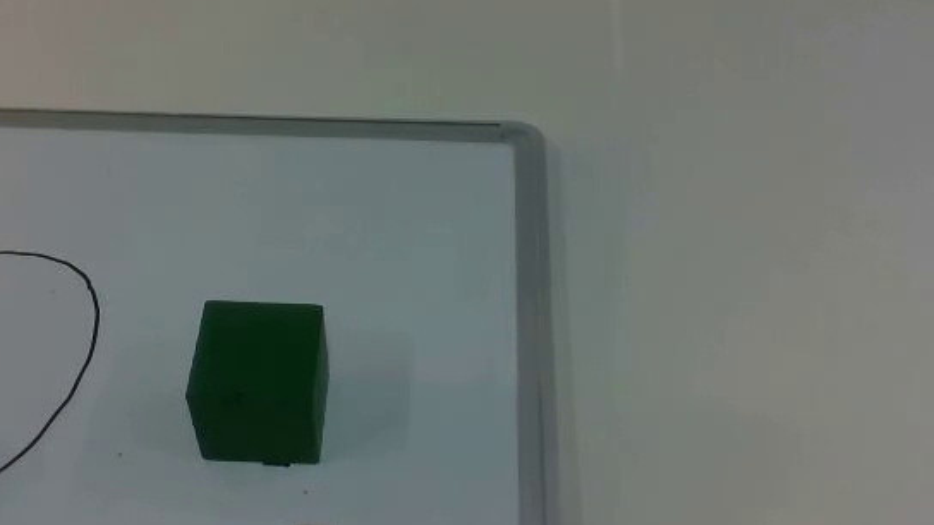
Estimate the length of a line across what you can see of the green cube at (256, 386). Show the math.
True span ≈ 6.5 cm
Endpoints: (253, 460), (260, 304)
Apparent span = √((260 − 253)² + (460 − 304)²) = 156 px
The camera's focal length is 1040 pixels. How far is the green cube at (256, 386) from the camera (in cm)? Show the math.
Depth = focal length × true span ÷ apparent span = 1040 × 6.5 ÷ 156 = 43.3 cm
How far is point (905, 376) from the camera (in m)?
0.462
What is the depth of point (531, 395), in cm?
45.9
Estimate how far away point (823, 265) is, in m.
0.507
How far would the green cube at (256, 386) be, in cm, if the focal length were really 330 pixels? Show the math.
Depth = focal length × true span ÷ apparent span = 330 × 6.5 ÷ 156 = 13.8 cm
